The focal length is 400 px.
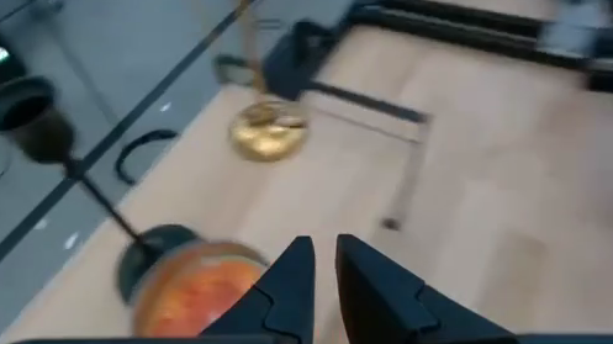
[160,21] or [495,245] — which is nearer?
[495,245]

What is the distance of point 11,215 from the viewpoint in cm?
150.7

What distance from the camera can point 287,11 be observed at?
220.1 cm

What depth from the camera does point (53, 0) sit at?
243.0 centimetres

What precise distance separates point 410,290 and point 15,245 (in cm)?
177.2

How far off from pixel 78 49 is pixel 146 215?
2.29 metres

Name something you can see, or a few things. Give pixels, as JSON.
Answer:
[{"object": "orange can", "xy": [195, 302]}]

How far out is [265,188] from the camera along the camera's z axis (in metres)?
0.32

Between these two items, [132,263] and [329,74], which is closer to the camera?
[132,263]

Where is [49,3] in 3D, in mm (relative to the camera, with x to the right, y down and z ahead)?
(-1634, -1077, 2447)

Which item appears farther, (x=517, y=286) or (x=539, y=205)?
(x=539, y=205)

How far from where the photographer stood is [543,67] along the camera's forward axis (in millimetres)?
582

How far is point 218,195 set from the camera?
0.32 metres

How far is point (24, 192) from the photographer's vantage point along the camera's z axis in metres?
1.57

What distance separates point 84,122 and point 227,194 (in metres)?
1.79

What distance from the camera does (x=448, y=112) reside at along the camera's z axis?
1.791 feet

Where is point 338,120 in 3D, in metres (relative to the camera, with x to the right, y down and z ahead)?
(0.028, -0.045, 0.355)

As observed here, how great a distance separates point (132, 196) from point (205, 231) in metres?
0.08
